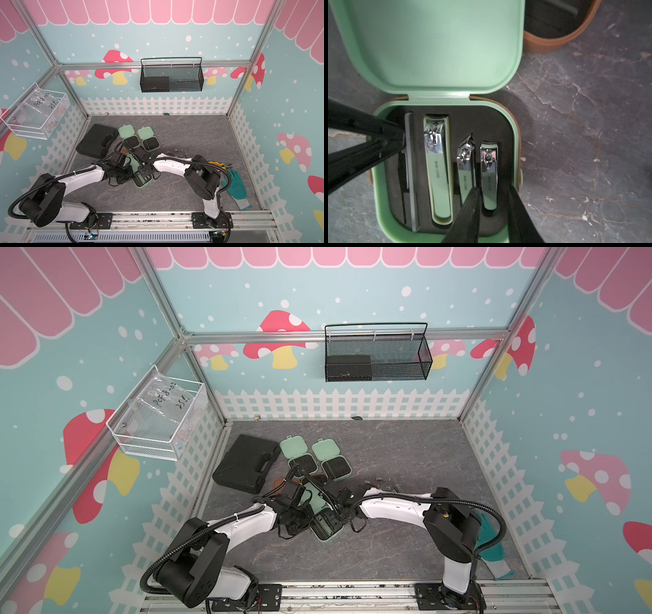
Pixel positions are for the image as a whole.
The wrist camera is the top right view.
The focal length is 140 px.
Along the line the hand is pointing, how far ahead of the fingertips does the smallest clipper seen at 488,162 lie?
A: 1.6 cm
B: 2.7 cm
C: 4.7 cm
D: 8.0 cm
A
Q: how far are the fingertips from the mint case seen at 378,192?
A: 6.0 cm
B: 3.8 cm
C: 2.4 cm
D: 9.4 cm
D
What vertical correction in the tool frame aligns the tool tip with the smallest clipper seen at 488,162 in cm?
up 1.6 cm
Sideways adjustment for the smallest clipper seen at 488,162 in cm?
left 0.5 cm
